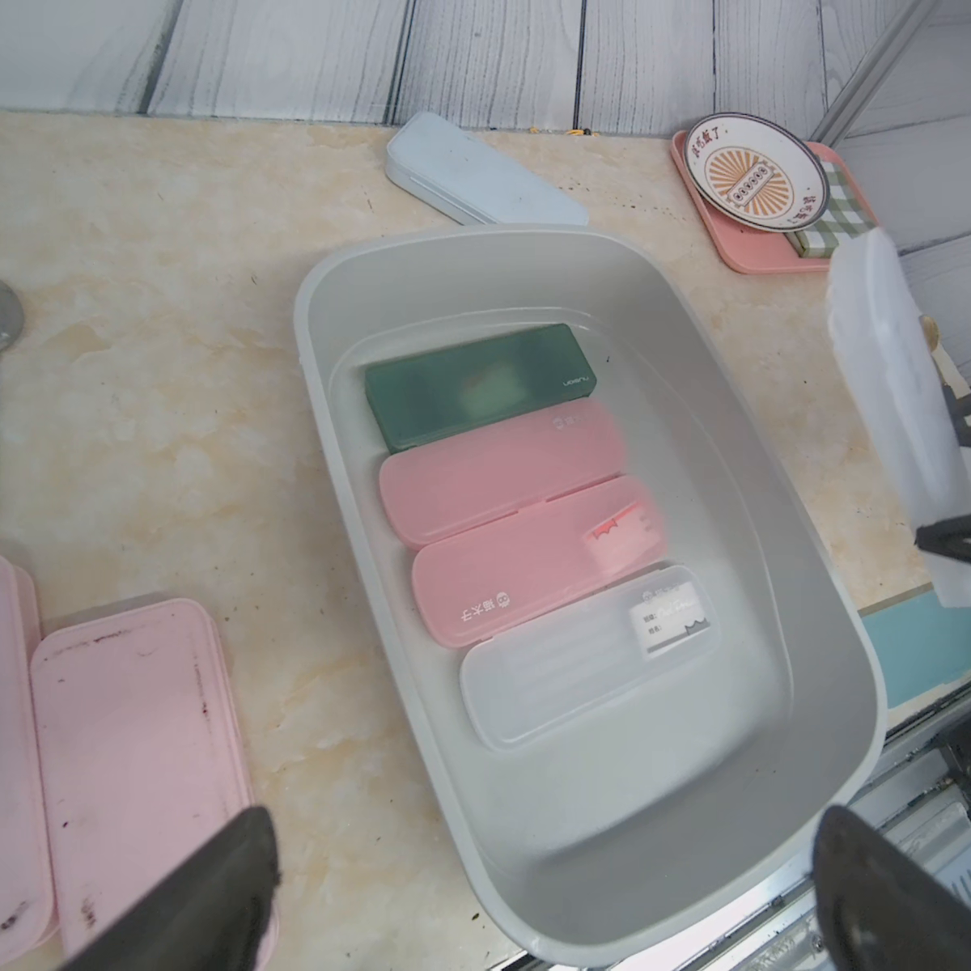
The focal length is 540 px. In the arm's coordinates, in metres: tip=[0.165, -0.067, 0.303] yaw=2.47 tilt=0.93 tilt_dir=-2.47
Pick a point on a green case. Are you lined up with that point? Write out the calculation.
Green case: at (437, 392)
Spot straight below the gripper: (401, 789)
Error right in the picture ≈ 0.001 m
Error up in the picture ≈ 0.267 m
Picture right, in the arm's axes = (cos(yaw), sin(yaw)) = (cos(2.47), sin(2.47)) = (-0.783, 0.622)
Picture up, in the arm's axes = (-sin(yaw), cos(yaw)) = (-0.622, -0.783)
Move = error right × picture right + error up × picture up = 0.001 × (-0.783, 0.622) + 0.267 × (-0.622, -0.783) = (-0.167, -0.208) m
Target = tip + move = (0.165, -0.067) + (-0.167, -0.208) = (-0.002, -0.275) m
Distance to move = √((-0.167)² + (-0.208)²) = 0.267 m
Lined up (within 0.02 m)? 0.267 ≥ 0.02, so no
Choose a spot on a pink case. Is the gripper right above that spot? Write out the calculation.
Pink case: at (464, 480)
Spot straight below the gripper: (401, 789)
Error right in the picture ≈ 0.028 m
Error up in the picture ≈ 0.200 m
Picture right, in the arm's axes = (cos(yaw), sin(yaw)) = (cos(2.47), sin(2.47)) = (-0.783, 0.622)
Picture up, in the arm's axes = (-sin(yaw), cos(yaw)) = (-0.622, -0.783)
Move = error right × picture right + error up × picture up = 0.028 × (-0.783, 0.622) + 0.200 × (-0.622, -0.783) = (-0.146, -0.139) m
Target = tip + move = (0.165, -0.067) + (-0.146, -0.139) = (0.019, -0.206) m
Distance to move = √((-0.146)² + (-0.139)²) = 0.202 m
Lined up (within 0.02 m)? 0.202 ≥ 0.02, so no
